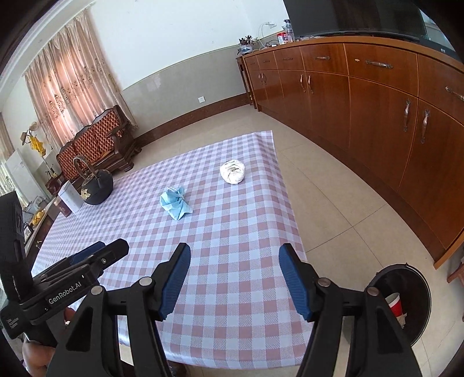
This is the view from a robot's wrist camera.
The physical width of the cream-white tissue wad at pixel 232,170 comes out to 5.0 centimeters.
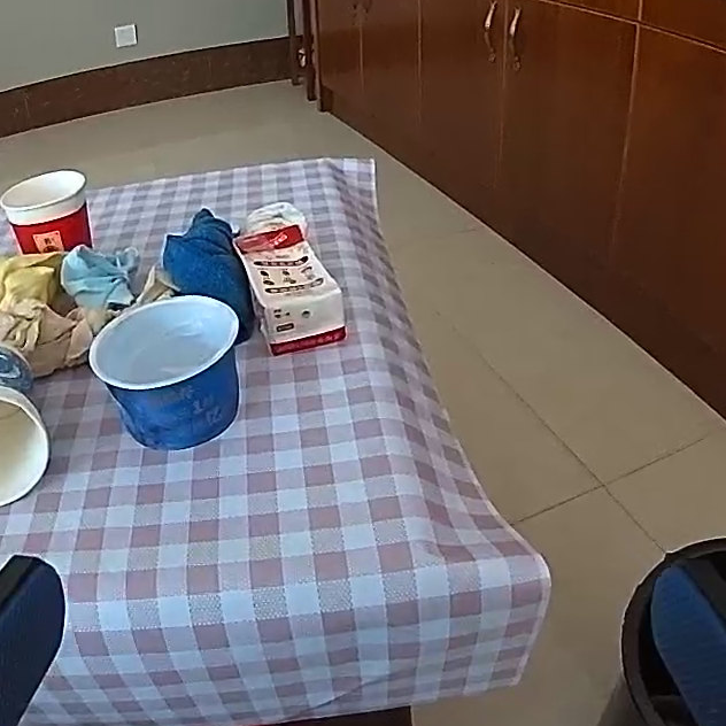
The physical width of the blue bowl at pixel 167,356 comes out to 7.8 centimeters.
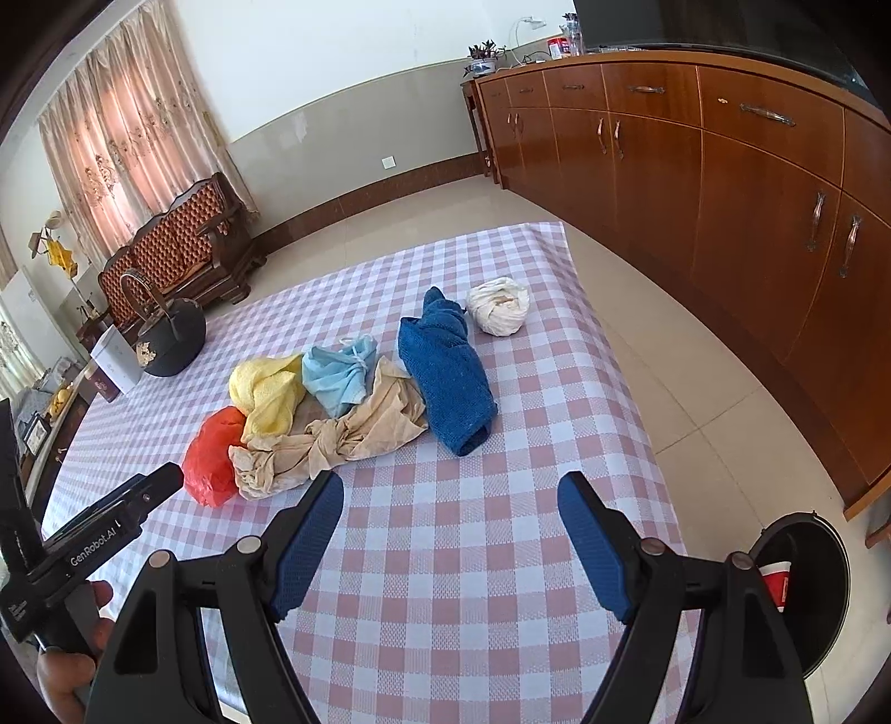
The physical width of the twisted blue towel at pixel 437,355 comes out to 4.3 centimeters.
